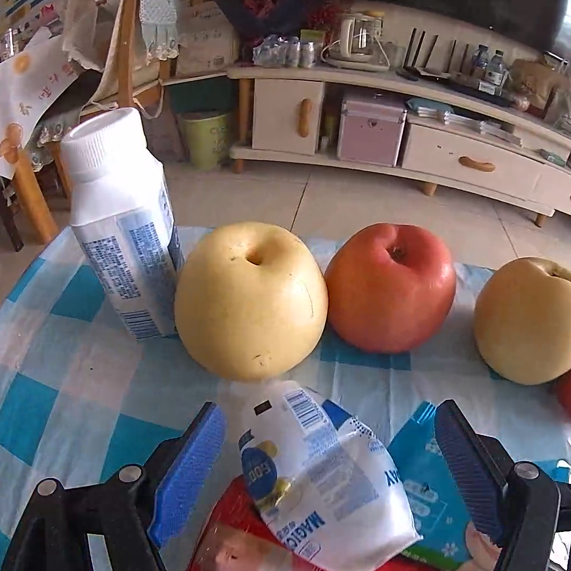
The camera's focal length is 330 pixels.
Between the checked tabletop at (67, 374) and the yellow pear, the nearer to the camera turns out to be the yellow pear.
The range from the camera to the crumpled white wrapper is 11cm.
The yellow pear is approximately 7cm in width.
